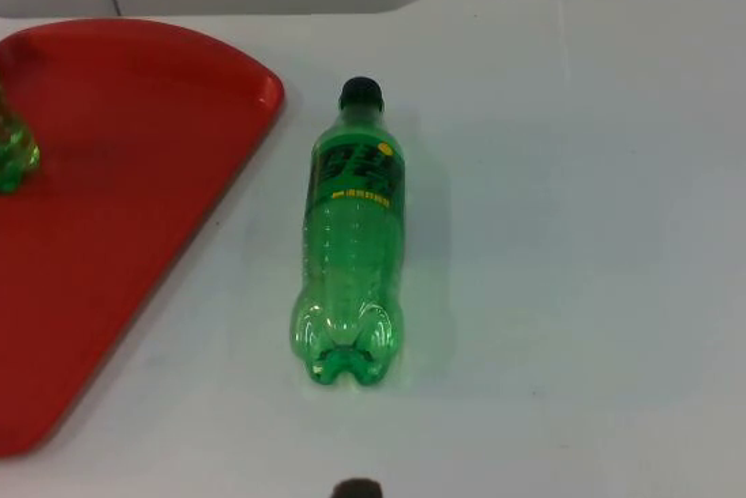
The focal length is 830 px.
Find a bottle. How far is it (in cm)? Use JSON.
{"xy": [345, 329], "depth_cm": 44.0}
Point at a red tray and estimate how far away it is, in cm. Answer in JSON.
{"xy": [146, 114], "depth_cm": 63.3}
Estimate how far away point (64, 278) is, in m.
0.526
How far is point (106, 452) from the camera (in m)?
0.448
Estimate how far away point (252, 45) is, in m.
0.692
